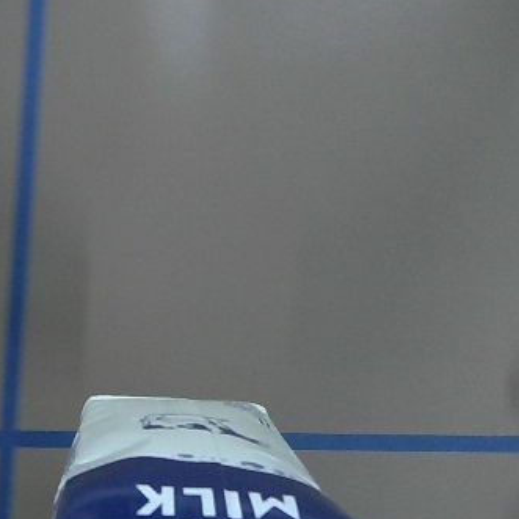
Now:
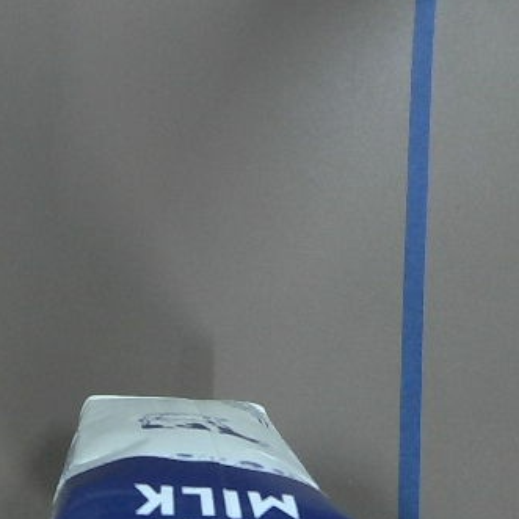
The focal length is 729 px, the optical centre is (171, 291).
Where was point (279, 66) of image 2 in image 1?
out of view
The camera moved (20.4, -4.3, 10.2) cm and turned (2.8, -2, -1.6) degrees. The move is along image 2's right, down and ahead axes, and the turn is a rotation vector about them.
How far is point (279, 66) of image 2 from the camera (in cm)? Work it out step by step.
Match in image 1: out of view, so can't triangulate
Depth by eye ≈ 34.6 cm
